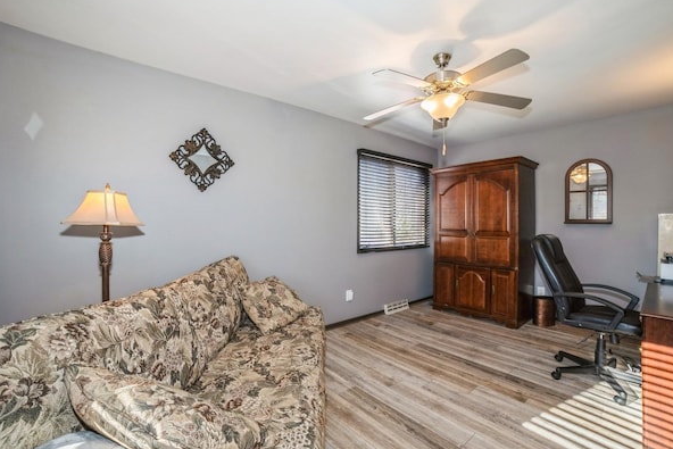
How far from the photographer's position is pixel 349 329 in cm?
351

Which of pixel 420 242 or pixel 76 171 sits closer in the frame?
pixel 76 171

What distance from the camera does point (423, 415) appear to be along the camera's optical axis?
1926mm

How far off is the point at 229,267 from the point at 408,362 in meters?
1.79

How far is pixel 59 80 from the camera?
203 cm

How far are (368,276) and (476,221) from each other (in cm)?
158

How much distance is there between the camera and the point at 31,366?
3.06ft

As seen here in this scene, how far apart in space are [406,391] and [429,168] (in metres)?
3.47

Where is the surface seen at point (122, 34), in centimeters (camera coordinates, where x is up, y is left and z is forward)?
(125, 141, 198)

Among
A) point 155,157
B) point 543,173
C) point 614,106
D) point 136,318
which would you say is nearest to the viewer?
point 136,318

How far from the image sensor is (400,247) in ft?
14.1

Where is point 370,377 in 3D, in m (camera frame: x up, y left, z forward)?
(-1.25, -0.27, 2.40)

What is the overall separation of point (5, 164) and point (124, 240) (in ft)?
2.56

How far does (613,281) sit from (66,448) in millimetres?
4765

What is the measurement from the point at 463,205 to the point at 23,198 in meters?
4.24

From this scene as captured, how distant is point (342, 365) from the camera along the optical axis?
8.55ft

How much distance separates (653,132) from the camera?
3187 millimetres

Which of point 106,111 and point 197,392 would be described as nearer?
point 197,392

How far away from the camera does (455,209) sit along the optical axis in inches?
159

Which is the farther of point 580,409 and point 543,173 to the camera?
point 543,173

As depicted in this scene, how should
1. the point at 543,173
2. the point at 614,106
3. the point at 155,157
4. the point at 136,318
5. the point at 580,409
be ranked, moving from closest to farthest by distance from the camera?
the point at 136,318 < the point at 580,409 < the point at 155,157 < the point at 614,106 < the point at 543,173

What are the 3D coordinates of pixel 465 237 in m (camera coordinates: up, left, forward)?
(-0.17, -1.72, 3.95)

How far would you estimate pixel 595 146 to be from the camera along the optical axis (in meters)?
3.54
